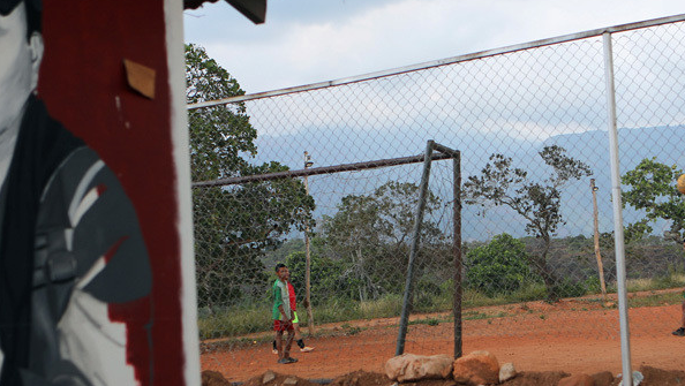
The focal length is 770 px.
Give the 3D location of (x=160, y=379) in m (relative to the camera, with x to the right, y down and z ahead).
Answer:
(-0.65, 0.68, 2.86)

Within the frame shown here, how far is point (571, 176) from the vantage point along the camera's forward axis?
5.78 metres

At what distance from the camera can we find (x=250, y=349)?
11.7m

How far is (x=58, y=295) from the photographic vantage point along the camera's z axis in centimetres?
259

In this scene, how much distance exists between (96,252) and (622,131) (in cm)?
380

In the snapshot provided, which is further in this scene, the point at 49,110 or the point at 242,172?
the point at 242,172

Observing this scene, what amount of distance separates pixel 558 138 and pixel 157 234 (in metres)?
3.51

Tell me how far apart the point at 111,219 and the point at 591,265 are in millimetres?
9790

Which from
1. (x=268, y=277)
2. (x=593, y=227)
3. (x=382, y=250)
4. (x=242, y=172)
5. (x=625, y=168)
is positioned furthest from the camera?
(x=242, y=172)

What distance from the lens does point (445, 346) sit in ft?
33.1

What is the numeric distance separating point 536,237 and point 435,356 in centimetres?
324

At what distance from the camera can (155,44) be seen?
302cm

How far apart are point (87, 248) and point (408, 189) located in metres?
5.13

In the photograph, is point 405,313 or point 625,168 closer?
point 625,168

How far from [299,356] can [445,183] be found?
506 cm

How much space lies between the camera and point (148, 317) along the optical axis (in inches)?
113

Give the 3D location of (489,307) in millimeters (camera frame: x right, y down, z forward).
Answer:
(2032, 1578, 10403)

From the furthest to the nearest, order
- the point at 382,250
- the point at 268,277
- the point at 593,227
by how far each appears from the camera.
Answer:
the point at 268,277, the point at 382,250, the point at 593,227

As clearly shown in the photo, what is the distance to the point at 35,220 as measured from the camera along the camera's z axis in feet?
8.41

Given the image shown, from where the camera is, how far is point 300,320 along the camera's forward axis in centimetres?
1144

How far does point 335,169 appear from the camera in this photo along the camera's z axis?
7177mm

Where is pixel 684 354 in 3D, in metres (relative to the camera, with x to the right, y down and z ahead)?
(4.05, 1.91, 8.62)

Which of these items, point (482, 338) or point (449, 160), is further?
point (482, 338)
